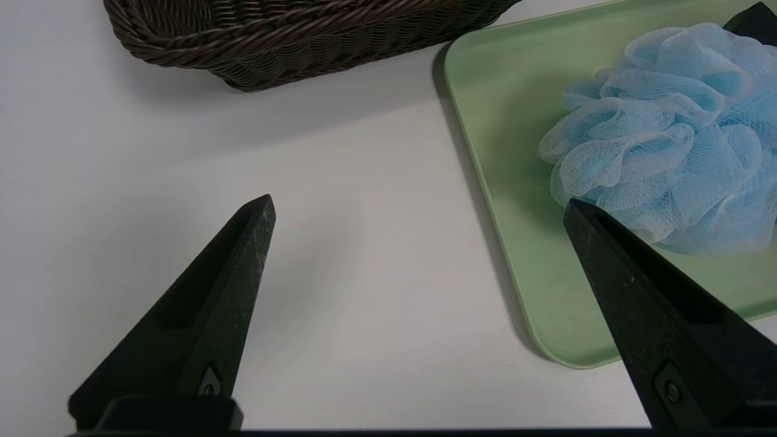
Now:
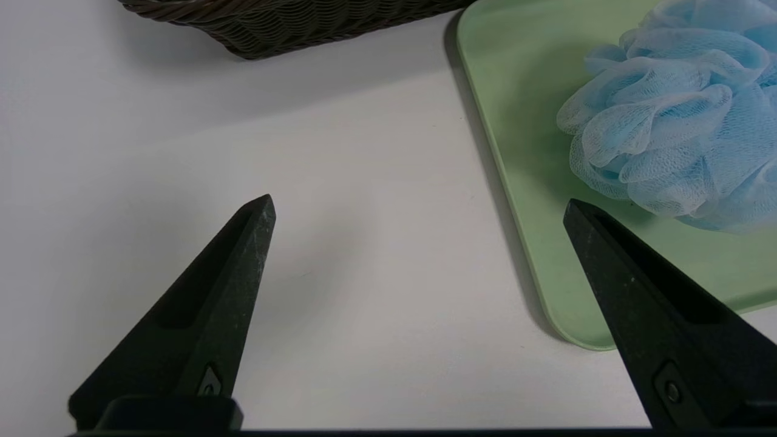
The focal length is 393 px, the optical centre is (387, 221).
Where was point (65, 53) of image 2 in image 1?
[70, 86]
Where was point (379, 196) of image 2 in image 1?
[371, 222]
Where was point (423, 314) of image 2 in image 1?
[414, 335]
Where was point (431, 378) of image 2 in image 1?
[422, 396]
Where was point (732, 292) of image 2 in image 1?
hidden
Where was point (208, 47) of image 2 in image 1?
[207, 79]
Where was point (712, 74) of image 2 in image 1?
[676, 114]
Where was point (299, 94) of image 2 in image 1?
[295, 124]
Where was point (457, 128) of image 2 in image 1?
[445, 156]
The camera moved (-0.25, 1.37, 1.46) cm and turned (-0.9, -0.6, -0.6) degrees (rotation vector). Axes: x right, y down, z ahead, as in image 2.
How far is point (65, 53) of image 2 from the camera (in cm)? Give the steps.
Match in image 1: (70, 86)
Lens distortion: small
Corrected for the turn = (70, 86) rotated by (0.9, 0.6, 0.6) degrees = (76, 77)
Parallax in y = 77 - 53 = 24 px
Pixels from centre = 77 - 221 = -144 px
Depth = (focal length · move down - pixels from centre · move ahead) / parallax = (393 · 1.37 - (-144) · 1.46) / 24 = (538.41 - (-210.24)) / 24 = 748.65 / 24 = 31.2 cm
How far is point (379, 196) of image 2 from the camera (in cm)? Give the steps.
Match in image 1: (371, 222)
Lens distortion: small
Corrected for the turn = (371, 222) rotated by (0.9, 0.6, 0.6) degrees = (375, 216)
Parallax in y = 216 - 196 = 20 px
Pixels from centre = 216 - 221 = -5 px
Depth = (focal length · move down - pixels from centre · move ahead) / parallax = (393 · 1.37 - (-5) · 1.46) / 20 = (538.41 - (-7.3)) / 20 = 545.71 / 20 = 27.3 cm
